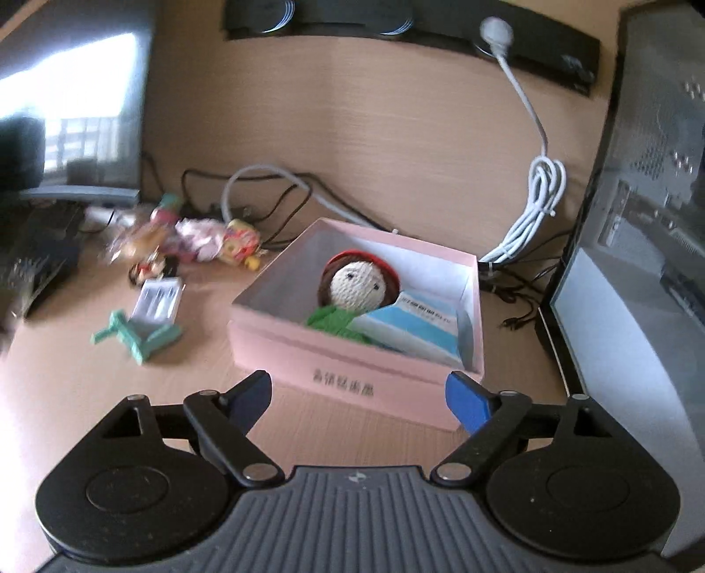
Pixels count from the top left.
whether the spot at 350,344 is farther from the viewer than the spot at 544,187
No
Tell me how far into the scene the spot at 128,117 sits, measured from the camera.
~28.8 cm
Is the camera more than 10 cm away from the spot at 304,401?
Yes
